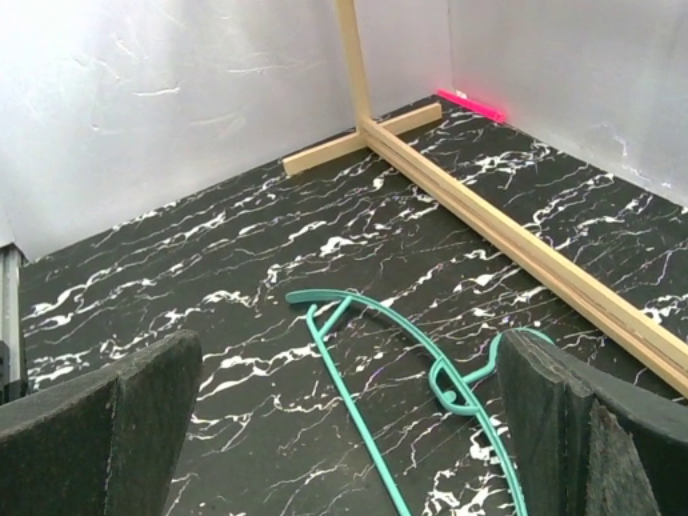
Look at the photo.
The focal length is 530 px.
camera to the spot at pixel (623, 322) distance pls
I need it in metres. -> About 0.428 metres.
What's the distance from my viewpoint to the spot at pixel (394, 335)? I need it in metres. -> It's roughly 0.509 metres from the lens.
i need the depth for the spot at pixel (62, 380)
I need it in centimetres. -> The spot at pixel (62, 380) sits about 54.5 centimetres away.
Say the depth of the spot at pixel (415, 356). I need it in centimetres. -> 48.3 centimetres, roughly.
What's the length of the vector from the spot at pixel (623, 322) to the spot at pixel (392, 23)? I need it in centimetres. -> About 61.0 centimetres apart.
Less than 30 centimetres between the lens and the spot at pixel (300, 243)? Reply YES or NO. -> NO
